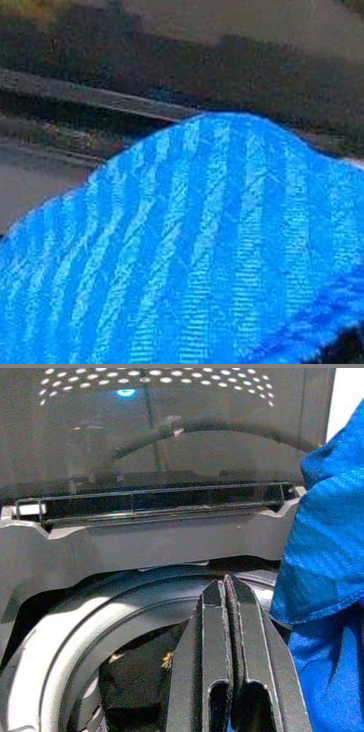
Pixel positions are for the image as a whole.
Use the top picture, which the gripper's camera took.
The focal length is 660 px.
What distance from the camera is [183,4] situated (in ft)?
0.945

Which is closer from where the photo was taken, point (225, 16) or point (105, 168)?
point (105, 168)

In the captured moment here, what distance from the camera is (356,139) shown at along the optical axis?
0.305 meters

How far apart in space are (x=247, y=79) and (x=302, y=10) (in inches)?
1.62

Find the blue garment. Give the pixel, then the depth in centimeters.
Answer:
(155, 330), 7.2 centimeters

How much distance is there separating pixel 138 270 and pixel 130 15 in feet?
0.766

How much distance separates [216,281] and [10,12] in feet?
0.871

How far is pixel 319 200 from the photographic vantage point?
0.271 feet

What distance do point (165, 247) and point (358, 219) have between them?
2.3 centimetres

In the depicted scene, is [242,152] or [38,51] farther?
[38,51]

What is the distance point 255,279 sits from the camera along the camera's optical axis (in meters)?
0.073

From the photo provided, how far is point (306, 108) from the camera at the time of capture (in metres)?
0.304

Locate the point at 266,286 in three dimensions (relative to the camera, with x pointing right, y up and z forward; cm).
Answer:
(0.9, -1.1, 7.2)

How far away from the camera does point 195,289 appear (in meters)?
0.074

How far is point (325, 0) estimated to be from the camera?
0.273 metres

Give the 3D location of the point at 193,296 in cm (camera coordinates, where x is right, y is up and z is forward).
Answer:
(0.1, -1.2, 7.4)

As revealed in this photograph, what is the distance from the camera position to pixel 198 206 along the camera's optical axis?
8.5 cm

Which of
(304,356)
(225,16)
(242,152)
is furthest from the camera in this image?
(225,16)
